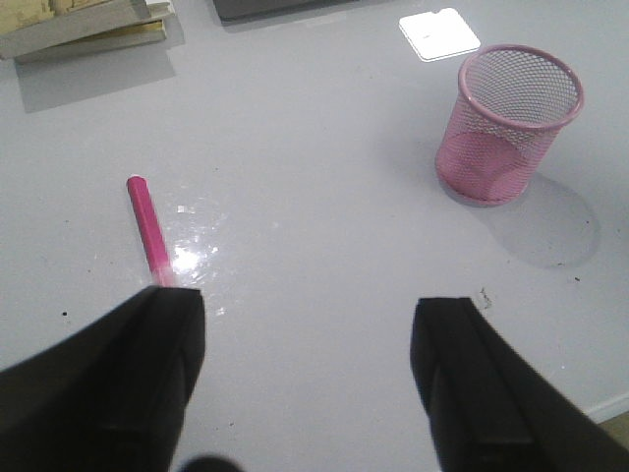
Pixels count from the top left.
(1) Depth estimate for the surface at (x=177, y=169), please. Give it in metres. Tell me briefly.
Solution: About 0.435 m from the camera.
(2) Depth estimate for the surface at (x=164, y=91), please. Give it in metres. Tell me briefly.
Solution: About 0.490 m from the camera.
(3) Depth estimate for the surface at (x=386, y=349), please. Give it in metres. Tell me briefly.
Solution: About 0.345 m from the camera.
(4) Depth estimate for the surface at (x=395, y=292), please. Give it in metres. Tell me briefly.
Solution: About 0.369 m from the camera.
